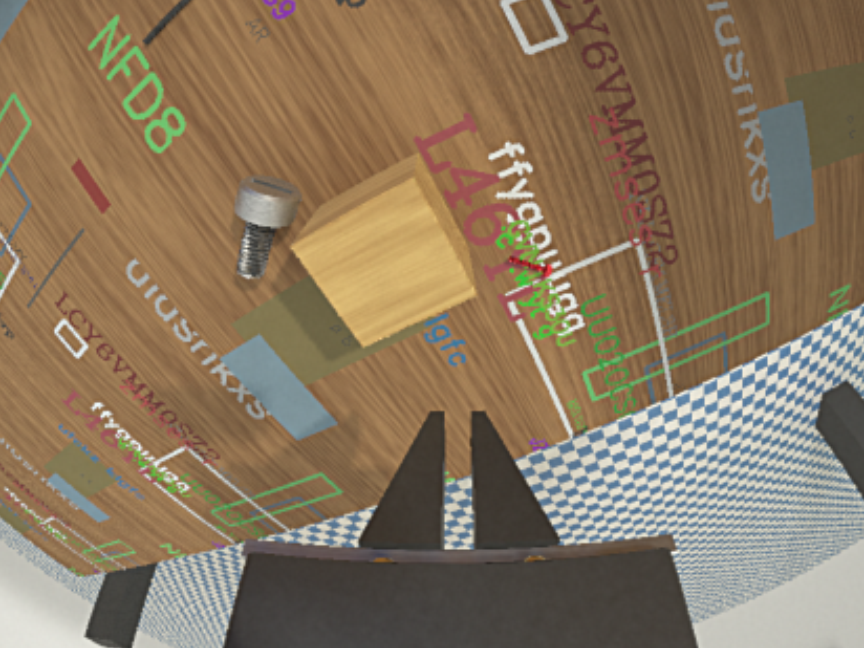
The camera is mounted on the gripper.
What distance is the bolt at pixel <544, 269> from the camera at?
I'd say 8.8 inches.
Ignoring left-right and up-down, how far ahead of the fingers along the gripper's axis is the bolt at pixel <263, 208>?
Approximately 3.0 inches.
In the approach direction, what's the distance between the fingertips and the block?
I'd say 2.2 inches.
Does the direction the gripper faces take it within 0.9 inches of the block? True or false?
false
Estimate the camera's range to point <835, 313>.
Depth: 9.8 inches.
